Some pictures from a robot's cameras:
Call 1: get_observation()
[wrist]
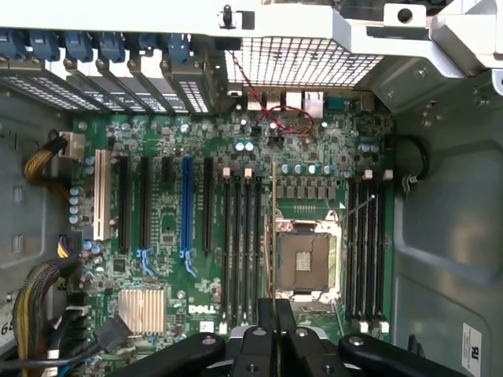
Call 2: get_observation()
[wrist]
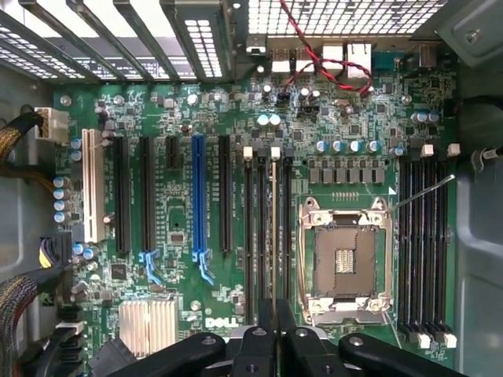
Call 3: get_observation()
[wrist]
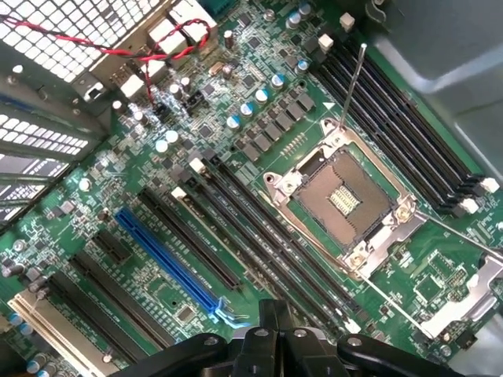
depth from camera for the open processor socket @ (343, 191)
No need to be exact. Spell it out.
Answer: Nine inches
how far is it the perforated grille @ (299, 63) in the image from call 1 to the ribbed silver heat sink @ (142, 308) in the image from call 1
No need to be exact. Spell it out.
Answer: Ten inches
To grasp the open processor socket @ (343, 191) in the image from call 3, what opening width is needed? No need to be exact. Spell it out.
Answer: Three inches
